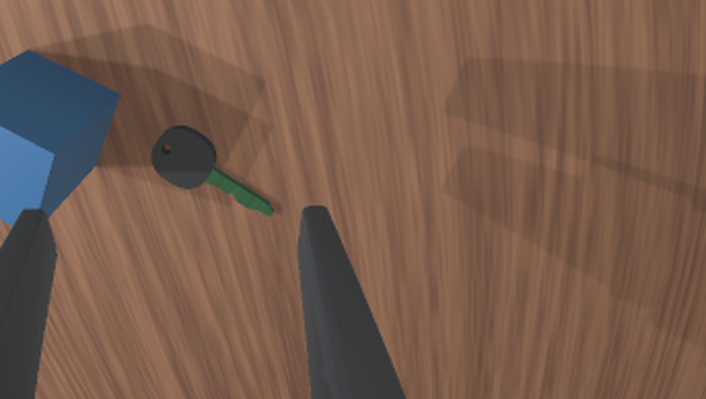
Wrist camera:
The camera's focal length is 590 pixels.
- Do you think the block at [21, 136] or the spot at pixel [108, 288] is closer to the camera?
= block at [21, 136]
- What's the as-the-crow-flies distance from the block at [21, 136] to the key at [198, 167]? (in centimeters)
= 6.8
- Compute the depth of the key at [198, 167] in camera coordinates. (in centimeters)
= 20.1
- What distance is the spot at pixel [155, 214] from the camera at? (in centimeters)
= 21.6
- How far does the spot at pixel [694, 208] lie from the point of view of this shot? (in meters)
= 0.206
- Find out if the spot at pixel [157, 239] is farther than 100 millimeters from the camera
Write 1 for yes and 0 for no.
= 1
